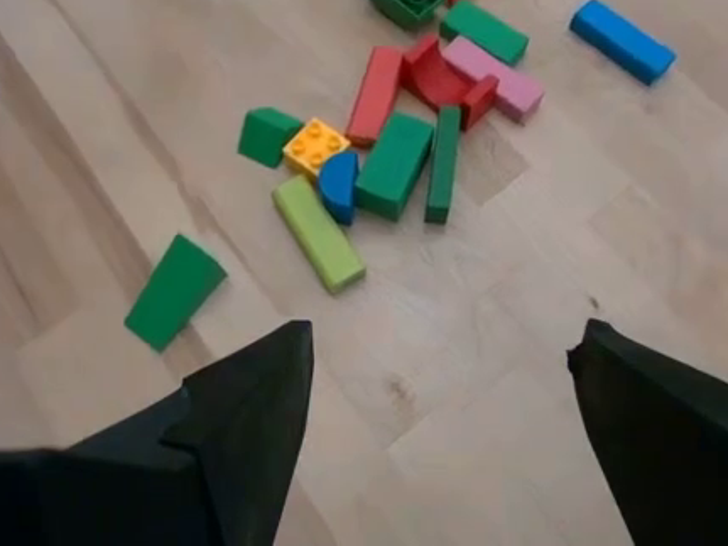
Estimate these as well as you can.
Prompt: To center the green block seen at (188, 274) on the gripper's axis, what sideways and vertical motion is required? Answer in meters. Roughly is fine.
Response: Move the gripper 0.13 m to the left and 0.07 m down.

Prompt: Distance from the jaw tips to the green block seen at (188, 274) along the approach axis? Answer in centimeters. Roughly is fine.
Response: 20 cm in the pointing direction.

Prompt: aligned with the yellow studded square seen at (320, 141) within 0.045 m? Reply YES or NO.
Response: NO

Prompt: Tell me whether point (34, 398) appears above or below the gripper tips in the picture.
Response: In the picture, point (34, 398) is below the gripper tips.

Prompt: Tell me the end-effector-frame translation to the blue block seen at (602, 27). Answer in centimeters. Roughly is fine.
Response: Using the gripper's own axes, the move from the fingertips to the blue block seen at (602, 27) is 14 cm to the right, 7 cm up and 33 cm forward.

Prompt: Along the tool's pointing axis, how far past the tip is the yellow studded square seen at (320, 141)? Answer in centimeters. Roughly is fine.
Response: Approximately 26 cm.

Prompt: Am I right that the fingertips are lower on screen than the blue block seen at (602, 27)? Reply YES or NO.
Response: YES.

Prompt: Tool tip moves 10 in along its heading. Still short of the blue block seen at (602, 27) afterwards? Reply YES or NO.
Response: YES

